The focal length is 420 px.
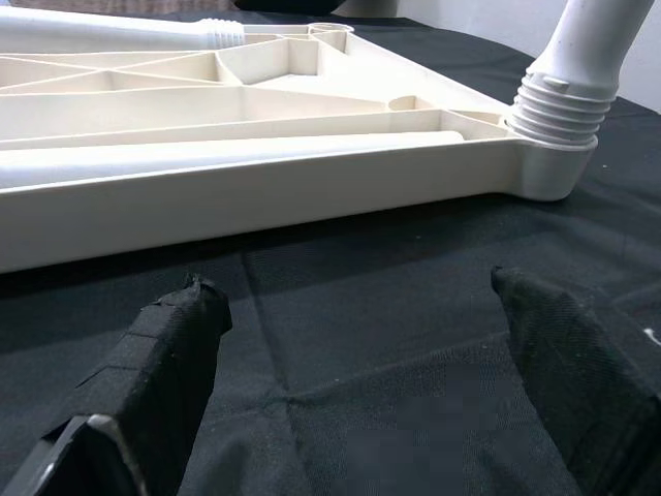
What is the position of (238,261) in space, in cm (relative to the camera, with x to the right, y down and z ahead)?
(-4.2, 0.7, 18.6)

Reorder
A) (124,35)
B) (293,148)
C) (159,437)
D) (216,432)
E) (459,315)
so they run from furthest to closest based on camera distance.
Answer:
(124,35) > (293,148) > (459,315) > (216,432) > (159,437)

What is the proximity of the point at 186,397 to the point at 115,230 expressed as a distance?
0.117 meters

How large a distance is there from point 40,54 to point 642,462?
42.8cm

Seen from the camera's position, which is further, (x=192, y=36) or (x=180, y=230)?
(x=192, y=36)

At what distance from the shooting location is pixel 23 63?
0.291 metres

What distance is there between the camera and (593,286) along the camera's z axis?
0.624 feet

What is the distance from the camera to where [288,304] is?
0.166m

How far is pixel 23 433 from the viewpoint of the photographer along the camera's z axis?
0.400 feet

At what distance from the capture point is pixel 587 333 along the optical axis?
72 millimetres

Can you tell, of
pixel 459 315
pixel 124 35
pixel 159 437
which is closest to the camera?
pixel 159 437

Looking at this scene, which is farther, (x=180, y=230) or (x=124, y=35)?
(x=124, y=35)

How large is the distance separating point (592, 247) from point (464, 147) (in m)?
0.083

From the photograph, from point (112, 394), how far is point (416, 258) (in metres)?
0.154

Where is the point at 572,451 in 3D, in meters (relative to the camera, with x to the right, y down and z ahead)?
(0.043, 0.037, 0.076)

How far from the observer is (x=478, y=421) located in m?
0.134

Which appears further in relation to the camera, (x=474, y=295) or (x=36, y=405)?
(x=474, y=295)

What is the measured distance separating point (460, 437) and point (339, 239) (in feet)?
0.339

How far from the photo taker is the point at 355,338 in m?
0.155

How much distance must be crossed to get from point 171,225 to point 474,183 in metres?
0.157

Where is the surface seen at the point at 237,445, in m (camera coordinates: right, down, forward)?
(-0.028, 0.057, 0.121)

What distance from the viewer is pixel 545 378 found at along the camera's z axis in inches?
3.27

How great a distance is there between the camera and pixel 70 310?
0.160 metres
